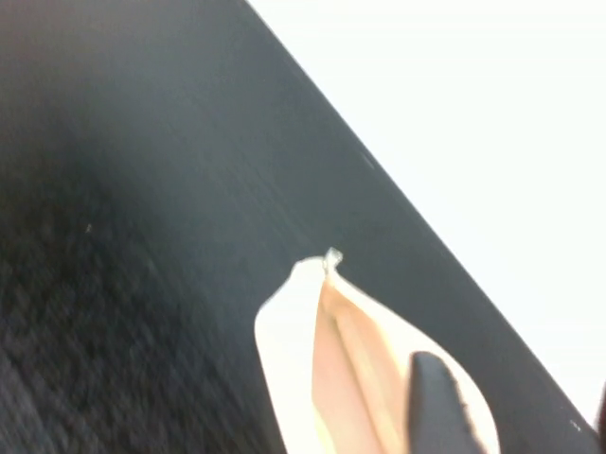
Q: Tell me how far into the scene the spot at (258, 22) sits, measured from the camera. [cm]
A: 51.8 centimeters.
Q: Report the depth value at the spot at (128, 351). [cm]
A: 38.6 centimeters.
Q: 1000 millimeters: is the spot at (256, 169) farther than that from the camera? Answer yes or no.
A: No.
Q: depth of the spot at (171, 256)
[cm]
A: 41.5 centimeters.
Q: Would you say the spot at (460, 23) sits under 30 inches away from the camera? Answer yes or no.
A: Yes.
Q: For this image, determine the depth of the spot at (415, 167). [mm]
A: 485 millimeters.
